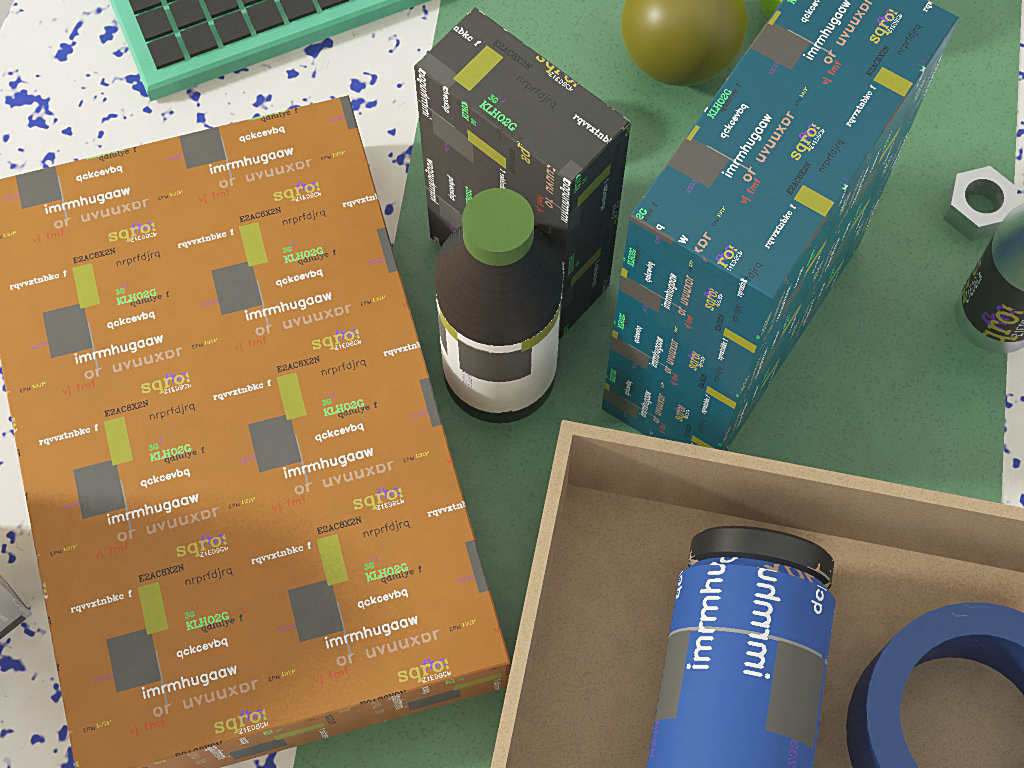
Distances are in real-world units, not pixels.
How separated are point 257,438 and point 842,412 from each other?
292 mm

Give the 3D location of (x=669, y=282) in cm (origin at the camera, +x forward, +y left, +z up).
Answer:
(67.4, -6.4, 4.1)

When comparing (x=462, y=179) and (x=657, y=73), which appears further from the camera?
(x=657, y=73)

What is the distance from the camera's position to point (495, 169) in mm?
746

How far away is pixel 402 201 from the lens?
0.886m

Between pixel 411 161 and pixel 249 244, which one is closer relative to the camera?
pixel 249 244

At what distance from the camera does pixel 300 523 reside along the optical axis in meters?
0.765

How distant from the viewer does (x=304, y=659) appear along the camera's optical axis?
74.1cm

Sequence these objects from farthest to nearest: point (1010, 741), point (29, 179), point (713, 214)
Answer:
point (29, 179) > point (1010, 741) > point (713, 214)

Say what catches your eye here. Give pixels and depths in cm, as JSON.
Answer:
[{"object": "box", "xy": [763, 211], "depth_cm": 64.6}, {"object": "bottle", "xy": [499, 309], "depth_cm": 72.3}]

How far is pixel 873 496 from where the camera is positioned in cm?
75.3

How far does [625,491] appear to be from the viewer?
2.679ft

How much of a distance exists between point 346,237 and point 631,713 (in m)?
0.267

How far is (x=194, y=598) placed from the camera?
0.752m

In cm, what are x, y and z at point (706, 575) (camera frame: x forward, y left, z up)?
(74.4, -8.7, -8.5)

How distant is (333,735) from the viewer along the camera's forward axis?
0.780 meters

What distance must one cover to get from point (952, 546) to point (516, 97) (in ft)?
0.980

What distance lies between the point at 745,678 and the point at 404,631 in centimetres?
15.2
